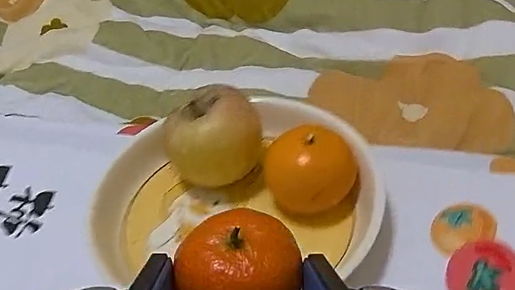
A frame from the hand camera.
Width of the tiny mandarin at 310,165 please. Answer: Best guess: 59 millimetres.
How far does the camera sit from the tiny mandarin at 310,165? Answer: Around 340 millimetres.
